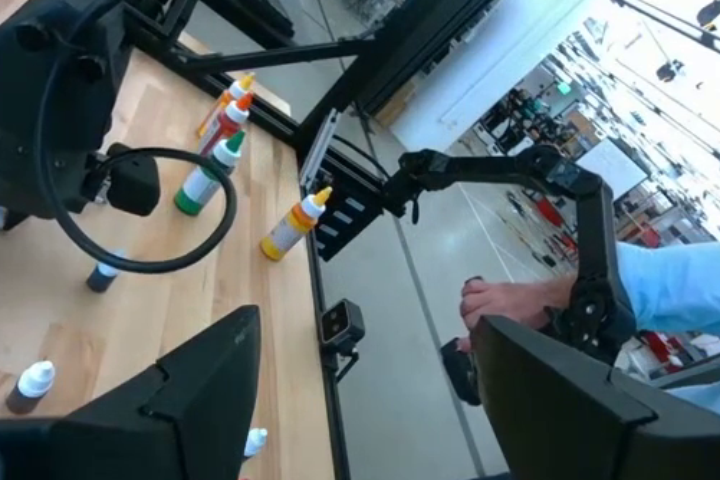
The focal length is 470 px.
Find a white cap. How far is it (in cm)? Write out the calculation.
Pixel: (35, 381)
Edges: (22, 394), (52, 364)
Apparent size = sqrt((52 - 22)^2 + (394 - 364)^2) = 42 px
True size ≈ 2.5 cm
Depth = focal length * true size / apparent size = 470 * 2.5 / 42 = 28.0 cm
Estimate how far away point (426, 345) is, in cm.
226.8
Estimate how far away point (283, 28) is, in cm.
102.6
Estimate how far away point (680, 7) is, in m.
4.028
